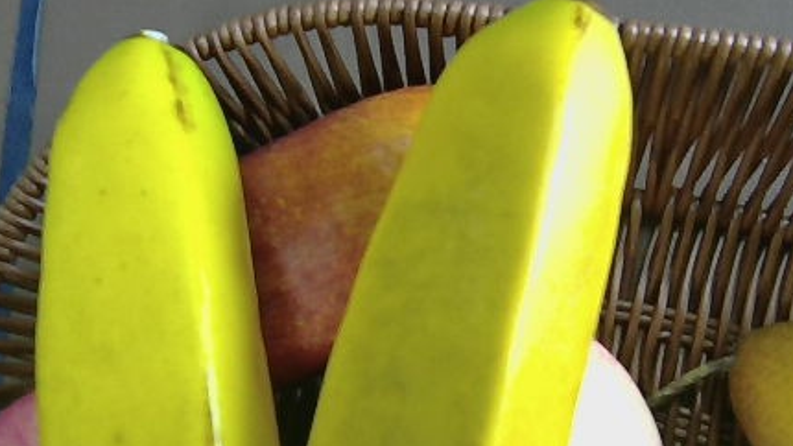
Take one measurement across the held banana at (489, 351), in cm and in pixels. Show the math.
True size: about 4.0 cm
Edge pixels: (344, 325), (585, 369)
Apparent size = sqrt((585 - 344)^2 + (369 - 325)^2) = 245 px
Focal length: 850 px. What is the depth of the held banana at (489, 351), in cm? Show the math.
Distance from the camera = focal length * true size / apparent size = 850 * 4.0 / 245 = 13.9 cm
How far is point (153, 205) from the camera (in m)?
0.156
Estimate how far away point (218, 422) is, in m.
0.146
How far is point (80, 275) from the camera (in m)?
0.155
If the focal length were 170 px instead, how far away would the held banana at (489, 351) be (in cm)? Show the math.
Distance from the camera = focal length * true size / apparent size = 170 * 4.0 / 245 = 2.8 cm
